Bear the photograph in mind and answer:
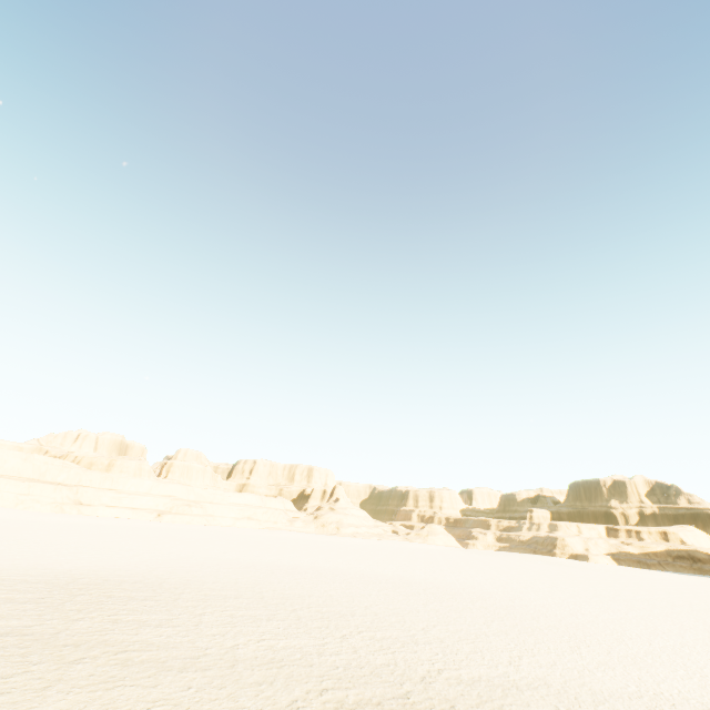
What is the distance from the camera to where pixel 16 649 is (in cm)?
846

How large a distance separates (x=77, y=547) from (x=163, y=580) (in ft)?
47.7

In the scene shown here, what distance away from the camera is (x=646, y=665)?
12.0m

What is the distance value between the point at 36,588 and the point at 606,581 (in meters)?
52.3

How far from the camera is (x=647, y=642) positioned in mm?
14945

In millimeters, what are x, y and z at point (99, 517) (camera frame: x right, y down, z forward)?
(-44839, 28499, 62250)

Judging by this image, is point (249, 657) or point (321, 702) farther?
point (249, 657)

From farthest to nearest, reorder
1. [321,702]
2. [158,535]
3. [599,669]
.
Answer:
1. [158,535]
2. [599,669]
3. [321,702]

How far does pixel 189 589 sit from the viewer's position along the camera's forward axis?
16.4 m

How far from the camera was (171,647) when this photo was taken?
9516 mm

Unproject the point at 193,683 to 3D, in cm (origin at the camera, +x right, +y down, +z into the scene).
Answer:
(-348, 709, 765)

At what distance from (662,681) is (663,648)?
17.9ft

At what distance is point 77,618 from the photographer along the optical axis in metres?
11.0

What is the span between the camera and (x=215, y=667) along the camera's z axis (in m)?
8.56

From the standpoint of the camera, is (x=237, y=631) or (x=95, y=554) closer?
(x=237, y=631)

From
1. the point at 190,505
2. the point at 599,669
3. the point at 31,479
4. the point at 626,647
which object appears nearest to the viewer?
the point at 599,669

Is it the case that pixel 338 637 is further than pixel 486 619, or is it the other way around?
pixel 486 619

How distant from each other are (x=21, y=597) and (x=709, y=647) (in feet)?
90.3

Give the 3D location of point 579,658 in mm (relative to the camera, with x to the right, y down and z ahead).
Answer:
(7584, 10243, 11984)

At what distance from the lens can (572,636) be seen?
48.7 feet

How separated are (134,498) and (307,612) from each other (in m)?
77.1

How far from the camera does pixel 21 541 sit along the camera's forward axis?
26.6m

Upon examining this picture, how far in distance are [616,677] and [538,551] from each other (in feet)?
274
